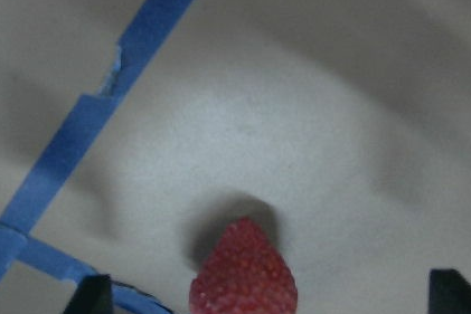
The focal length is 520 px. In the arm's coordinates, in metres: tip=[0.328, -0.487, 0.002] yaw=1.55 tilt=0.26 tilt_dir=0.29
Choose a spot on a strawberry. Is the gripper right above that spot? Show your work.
Strawberry: at (242, 295)
Where the gripper would land: (267, 283)
Offset right in the image ≈ -0.009 m
Offset up in the image ≈ 0.011 m, after correcting for the viewing angle (in raw pixels, the point is below the landing spot)
Image right, in the arm's axes = (cos(yaw), sin(yaw)) = (cos(1.55), sin(1.55)) = (0.021, 1.000)
Image up, in the arm's axes = (-sin(yaw), cos(yaw)) = (-1.000, 0.021)
Move = offset right × image right + offset up × image up = -0.009 × (0.021, 1.000) + 0.011 × (-1.000, 0.021) = (-0.011, -0.009) m
Goal = tip + move = (0.328, -0.487) + (-0.011, -0.009) = (0.317, -0.496) m
Distance to move = √((-0.011)² + (-0.009)²) = 0.014 m
Lined up (within 0.02 m)? 0.014 < 0.02, so yes
